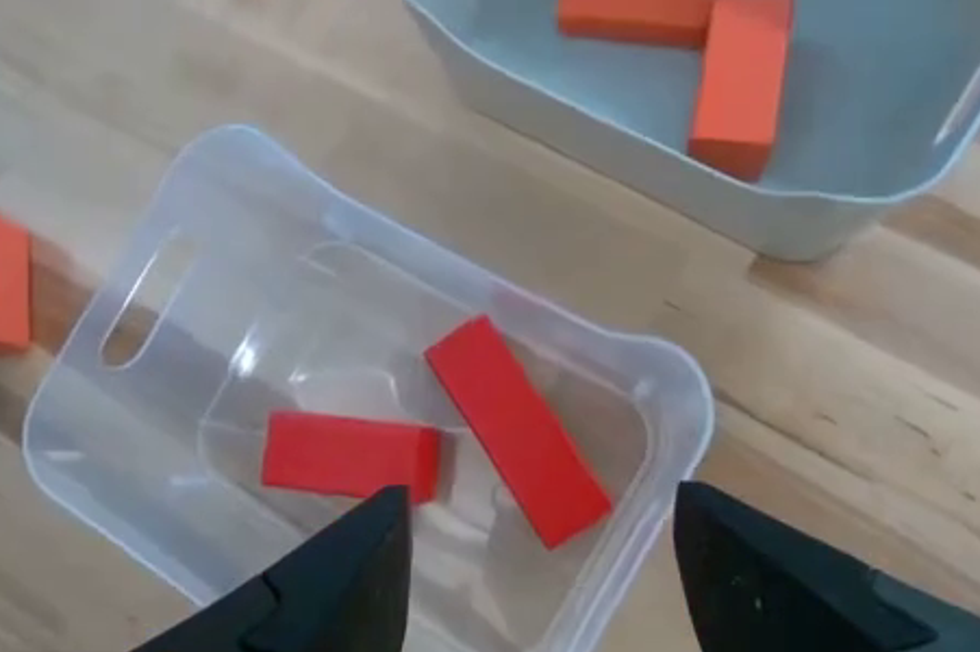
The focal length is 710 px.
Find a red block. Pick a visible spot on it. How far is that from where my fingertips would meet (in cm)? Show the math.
Where the fingertips would meet: pixel (553, 511), depth ≈ 10.9 cm
Red block: pixel (566, 500), depth ≈ 25.6 cm
Ahead = object depth - fingertip depth = 25.6 - 10.9 = 14.7 cm
Right of the fingertips ≈ 1.9 cm
Down from the fingertips ≈ 2.1 cm
Straight-line distance = √(ahead² + right² + down²) = √(14.7² + 1.9² + 2.1²) = 15.0 cm
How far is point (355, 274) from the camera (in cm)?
30.5
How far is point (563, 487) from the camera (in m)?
0.257
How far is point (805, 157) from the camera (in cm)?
27.6
